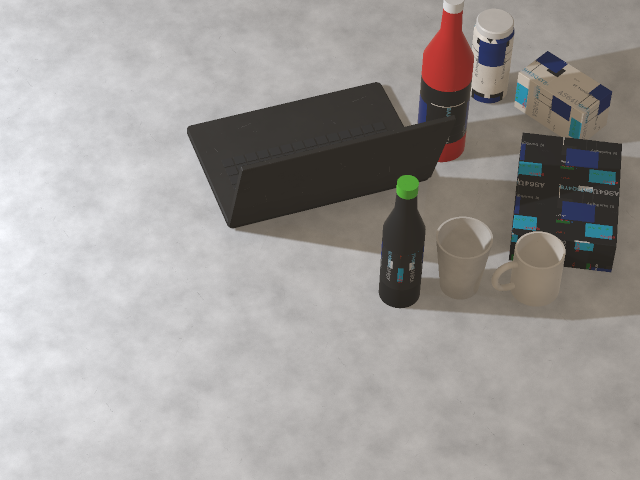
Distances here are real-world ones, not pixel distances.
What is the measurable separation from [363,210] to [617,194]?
378mm

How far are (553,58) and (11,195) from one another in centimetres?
86.6

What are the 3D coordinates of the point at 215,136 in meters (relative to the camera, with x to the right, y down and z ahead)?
(-0.161, -0.160, 3.093)

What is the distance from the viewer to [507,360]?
111.31 inches

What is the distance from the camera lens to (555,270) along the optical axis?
2.845 m

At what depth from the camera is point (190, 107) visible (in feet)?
10.340

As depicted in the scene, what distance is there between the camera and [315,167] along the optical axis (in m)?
2.866

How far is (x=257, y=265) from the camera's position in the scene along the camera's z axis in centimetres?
293.5

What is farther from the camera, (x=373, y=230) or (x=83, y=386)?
(x=373, y=230)

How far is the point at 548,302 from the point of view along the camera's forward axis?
289.5cm

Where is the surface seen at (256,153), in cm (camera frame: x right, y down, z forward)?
(-9.7, -13.2, 307.1)

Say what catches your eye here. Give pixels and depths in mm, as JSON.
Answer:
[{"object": "laptop", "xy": [318, 166], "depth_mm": 2867}, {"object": "jar", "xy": [492, 55], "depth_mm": 3087}]

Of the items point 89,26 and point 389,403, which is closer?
point 389,403

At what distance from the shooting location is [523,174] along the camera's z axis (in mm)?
2988

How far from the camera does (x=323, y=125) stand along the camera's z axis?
3114mm

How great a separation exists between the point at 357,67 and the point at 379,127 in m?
0.152

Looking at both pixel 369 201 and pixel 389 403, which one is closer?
pixel 389 403

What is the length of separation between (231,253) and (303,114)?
30.0cm
